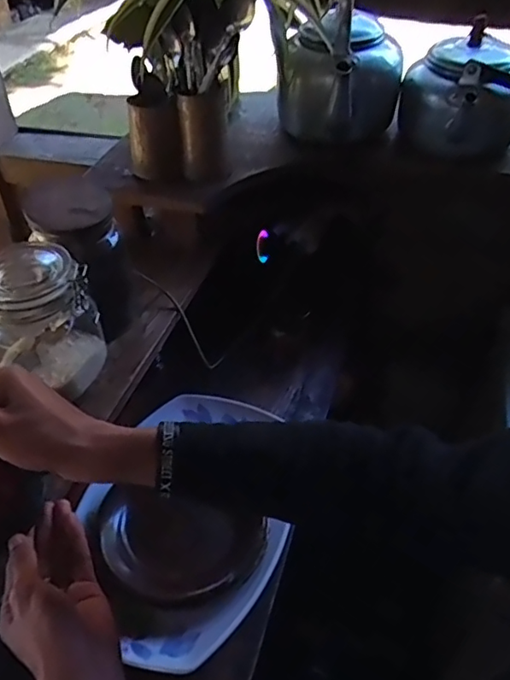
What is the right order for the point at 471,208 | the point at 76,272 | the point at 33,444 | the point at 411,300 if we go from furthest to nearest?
the point at 411,300 > the point at 471,208 > the point at 76,272 > the point at 33,444

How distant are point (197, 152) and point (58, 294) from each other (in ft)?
1.05

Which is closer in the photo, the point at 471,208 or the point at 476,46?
the point at 476,46

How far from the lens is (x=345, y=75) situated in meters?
0.75

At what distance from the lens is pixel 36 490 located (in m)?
0.48

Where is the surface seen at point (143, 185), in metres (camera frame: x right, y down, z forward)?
(-0.157, -0.218, 0.796)

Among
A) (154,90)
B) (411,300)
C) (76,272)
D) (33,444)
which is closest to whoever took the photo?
(33,444)

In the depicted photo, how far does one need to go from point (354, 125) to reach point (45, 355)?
556 mm

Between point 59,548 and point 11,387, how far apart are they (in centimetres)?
15.7

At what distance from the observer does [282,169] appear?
857 millimetres

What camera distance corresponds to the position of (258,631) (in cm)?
58.9

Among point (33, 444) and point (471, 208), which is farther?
point (471, 208)

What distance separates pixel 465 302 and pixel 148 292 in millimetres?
615

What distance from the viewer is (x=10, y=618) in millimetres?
402

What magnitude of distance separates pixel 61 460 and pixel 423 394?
101.4 cm

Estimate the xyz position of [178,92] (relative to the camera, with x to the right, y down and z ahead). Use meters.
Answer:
(-0.099, -0.318, 0.727)

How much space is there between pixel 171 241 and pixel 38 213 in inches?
10.53

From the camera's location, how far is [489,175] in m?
0.85

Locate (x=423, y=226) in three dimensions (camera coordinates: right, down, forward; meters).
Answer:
(0.291, -0.196, 0.983)

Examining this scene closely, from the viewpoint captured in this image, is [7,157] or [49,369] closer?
[49,369]

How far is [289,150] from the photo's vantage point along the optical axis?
0.87m

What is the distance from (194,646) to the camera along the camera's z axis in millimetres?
554

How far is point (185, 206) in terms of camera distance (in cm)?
76.7
